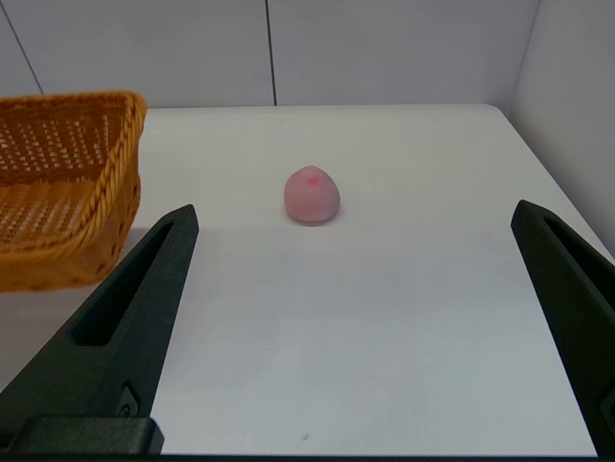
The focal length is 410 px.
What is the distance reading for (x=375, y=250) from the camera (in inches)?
15.62

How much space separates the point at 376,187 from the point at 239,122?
0.896ft

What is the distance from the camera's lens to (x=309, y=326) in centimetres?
32.8

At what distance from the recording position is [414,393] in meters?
0.280

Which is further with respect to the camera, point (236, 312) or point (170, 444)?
point (236, 312)

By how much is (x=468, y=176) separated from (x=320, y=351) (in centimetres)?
30.7

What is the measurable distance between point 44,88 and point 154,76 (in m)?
0.192

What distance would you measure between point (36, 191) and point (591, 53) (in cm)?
62.5

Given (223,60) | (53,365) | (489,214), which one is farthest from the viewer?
(223,60)

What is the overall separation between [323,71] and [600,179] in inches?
16.16

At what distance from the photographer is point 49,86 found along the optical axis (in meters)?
0.688

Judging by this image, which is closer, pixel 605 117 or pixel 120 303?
pixel 120 303

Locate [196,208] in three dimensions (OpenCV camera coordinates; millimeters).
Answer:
(-123, -25, 465)

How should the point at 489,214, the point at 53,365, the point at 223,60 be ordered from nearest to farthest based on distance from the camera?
the point at 53,365
the point at 489,214
the point at 223,60

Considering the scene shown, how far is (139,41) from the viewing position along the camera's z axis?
2.083 feet

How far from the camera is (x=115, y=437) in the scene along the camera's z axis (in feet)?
0.200

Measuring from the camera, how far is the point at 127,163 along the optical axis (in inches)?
12.54

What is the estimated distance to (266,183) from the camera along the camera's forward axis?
0.499 m

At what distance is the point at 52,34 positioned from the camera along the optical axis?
2.087ft

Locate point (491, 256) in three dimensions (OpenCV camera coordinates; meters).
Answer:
(0.173, 0.024, 0.384)

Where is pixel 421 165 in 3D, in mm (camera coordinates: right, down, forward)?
(144, -83, 521)

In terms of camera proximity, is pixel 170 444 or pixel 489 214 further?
pixel 489 214

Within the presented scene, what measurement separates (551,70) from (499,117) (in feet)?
0.303
